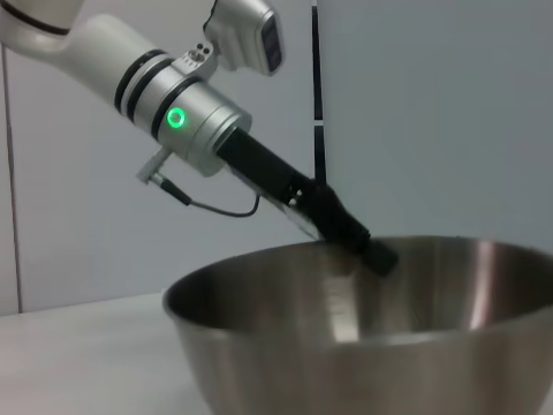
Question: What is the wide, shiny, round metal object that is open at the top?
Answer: A metal bowl or pot

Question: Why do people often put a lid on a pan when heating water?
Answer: A lid keeps heat in, so the water boils sooner.

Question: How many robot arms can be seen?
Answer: One

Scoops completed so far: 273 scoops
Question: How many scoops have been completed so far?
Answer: So far, 273 scoops have been completed.

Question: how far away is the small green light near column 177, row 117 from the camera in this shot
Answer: about 0.492 m

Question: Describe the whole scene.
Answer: A silver and white robot arm with a black tool on its end reaches down toward a large open metal container. The container is on a white surface, with plain pale panels behind it. A camera-like device is mounted on the arm, and a thin cable hangs below it.

